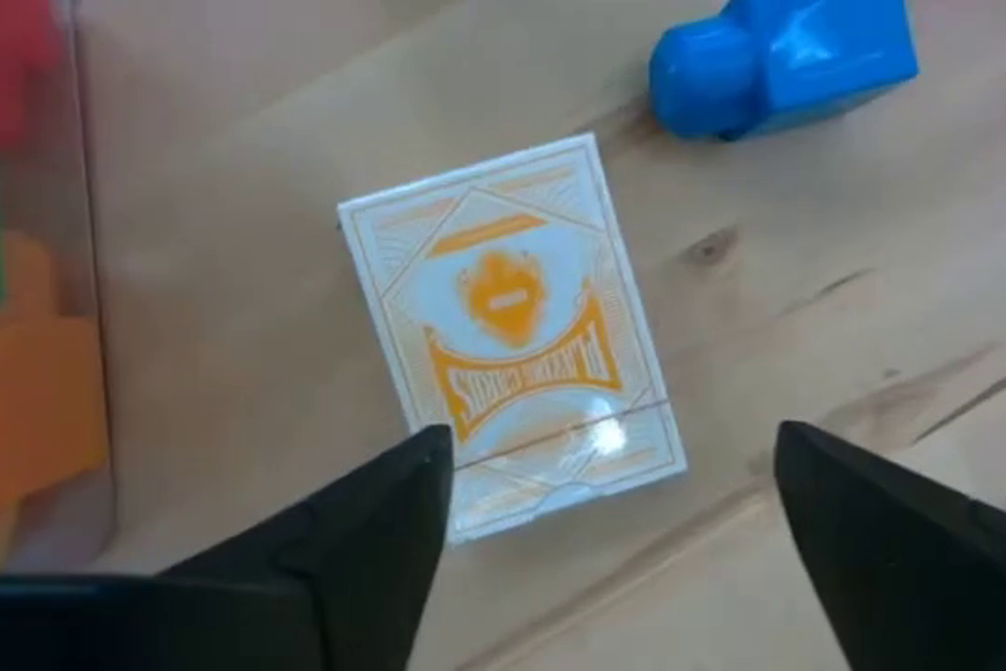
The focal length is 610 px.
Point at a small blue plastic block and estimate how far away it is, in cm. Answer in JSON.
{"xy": [772, 66], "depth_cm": 14.0}
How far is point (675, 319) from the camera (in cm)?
17.5
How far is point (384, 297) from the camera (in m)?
0.15
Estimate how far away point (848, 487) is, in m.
0.08
